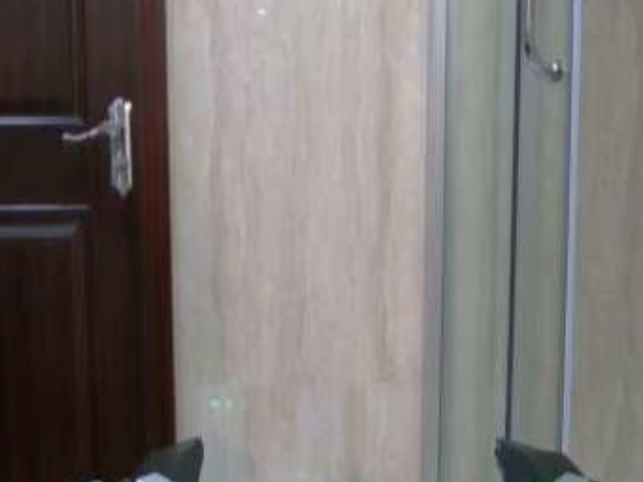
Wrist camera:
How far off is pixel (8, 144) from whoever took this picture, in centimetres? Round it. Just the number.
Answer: 127
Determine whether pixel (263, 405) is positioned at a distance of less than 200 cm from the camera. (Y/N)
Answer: Y
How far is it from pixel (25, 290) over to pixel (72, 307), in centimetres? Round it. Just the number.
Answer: 10
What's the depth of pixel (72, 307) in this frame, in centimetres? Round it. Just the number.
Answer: 130
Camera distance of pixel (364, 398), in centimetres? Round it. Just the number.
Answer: 125
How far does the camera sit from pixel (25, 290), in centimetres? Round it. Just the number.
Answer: 129
